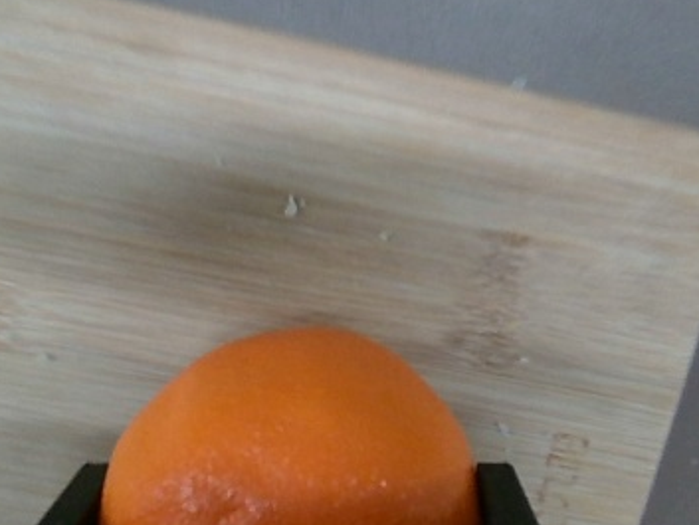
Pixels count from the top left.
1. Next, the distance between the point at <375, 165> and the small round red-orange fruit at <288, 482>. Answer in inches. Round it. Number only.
3
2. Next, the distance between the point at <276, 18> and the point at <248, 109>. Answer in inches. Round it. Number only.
1
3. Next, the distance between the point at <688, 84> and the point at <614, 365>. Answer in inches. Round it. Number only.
3
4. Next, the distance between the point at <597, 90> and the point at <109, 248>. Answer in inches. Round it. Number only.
5
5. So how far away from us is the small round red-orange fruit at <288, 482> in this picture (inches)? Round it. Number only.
5
